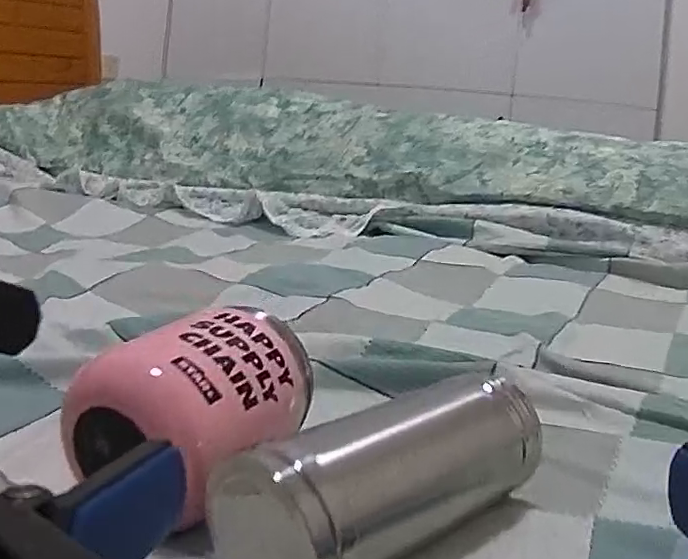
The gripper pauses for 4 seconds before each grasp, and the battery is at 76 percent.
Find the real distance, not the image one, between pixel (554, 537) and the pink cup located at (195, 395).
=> 6.6 inches
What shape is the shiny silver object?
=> A long cylinder
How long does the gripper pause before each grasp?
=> 4 seconds
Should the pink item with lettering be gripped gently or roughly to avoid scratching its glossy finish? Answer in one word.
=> Gently
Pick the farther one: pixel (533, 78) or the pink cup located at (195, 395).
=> pixel (533, 78)
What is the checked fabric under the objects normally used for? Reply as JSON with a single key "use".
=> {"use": "covering a bed"}
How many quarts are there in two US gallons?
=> Eight quarts
